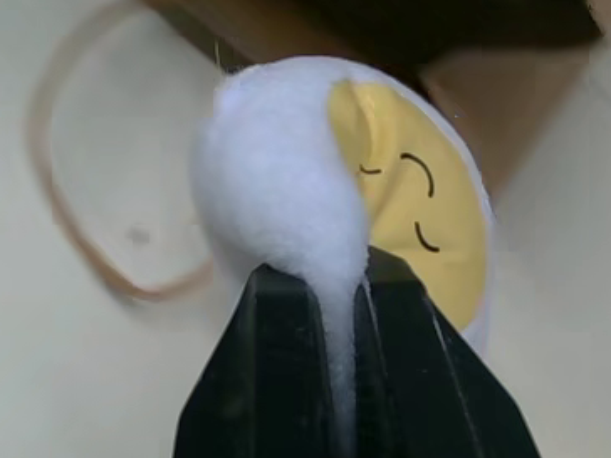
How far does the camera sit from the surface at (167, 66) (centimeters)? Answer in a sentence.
Along the camera's viewing axis, the surface at (167, 66) is 23.8 cm out.
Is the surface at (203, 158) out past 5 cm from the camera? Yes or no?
yes
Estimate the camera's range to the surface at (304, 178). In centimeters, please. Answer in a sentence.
In this image, the depth of the surface at (304, 178) is roughly 9.3 cm.
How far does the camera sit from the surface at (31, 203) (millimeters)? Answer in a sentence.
The z-distance from the camera to the surface at (31, 203) is 200 mm.
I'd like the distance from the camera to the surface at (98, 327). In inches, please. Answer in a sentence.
In this image, the depth of the surface at (98, 327) is roughly 7.5 in.
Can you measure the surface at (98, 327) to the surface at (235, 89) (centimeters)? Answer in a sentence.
The 3D distance between the surface at (98, 327) and the surface at (235, 89) comes to 10.5 cm.
